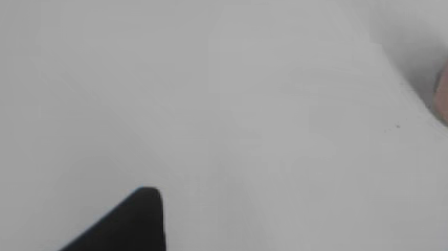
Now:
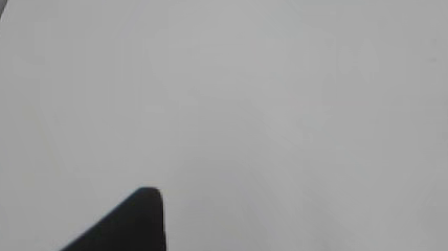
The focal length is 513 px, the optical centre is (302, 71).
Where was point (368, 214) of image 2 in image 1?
[249, 200]
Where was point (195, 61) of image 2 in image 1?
[35, 69]
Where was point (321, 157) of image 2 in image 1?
[194, 151]
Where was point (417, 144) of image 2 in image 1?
[288, 121]
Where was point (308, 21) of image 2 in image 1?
[161, 8]
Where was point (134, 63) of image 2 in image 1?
out of view
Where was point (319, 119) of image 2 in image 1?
[187, 112]
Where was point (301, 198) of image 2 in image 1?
[178, 198]
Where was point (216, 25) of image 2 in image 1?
[55, 25]
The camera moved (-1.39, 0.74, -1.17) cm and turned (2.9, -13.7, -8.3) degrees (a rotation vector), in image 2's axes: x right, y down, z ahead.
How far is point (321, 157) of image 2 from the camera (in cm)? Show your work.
In image 1: (194, 151)
Lens distortion: small
Without the rotation = (194, 151) rotated by (-2.9, 13.7, 8.3) degrees = (305, 168)
Disparity in x = 305 - 321 = -16 px
Pixels from centre = 305 - 302 = 3 px
Depth = (focal length * move right - pixels from centre * move ahead) / disparity = (513 * (-1.39) - 3 * (-1.17)) / (-16) = (-713.07 - (-3.51)) / (-16) = -709.56 / (-16) = 44.3 cm
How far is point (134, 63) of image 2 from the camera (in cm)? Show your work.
In image 1: out of view, so can't triangulate
Depth ≈ 55.2 cm
